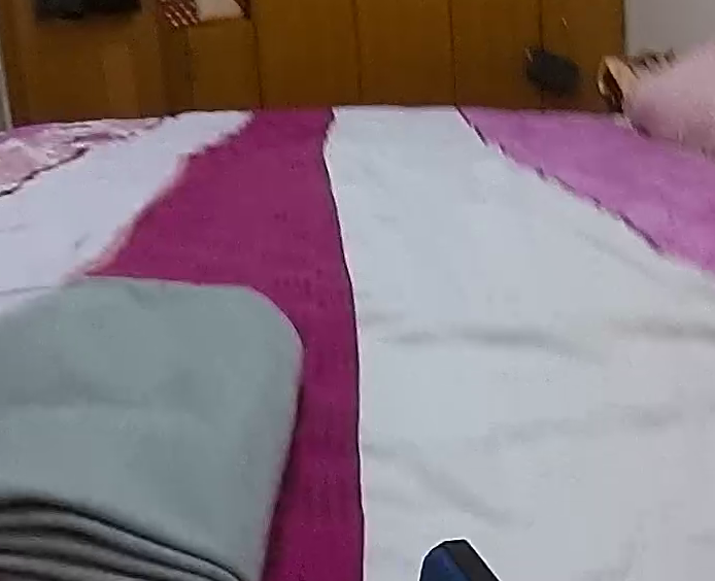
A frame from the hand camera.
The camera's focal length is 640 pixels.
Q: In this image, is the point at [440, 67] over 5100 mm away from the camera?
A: no
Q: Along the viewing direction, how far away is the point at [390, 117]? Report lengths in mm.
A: 1232 mm
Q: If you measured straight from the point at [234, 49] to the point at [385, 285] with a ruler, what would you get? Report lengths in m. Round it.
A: 2.49 m
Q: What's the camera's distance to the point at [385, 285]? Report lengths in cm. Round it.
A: 41 cm
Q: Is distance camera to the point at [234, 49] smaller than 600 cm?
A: yes
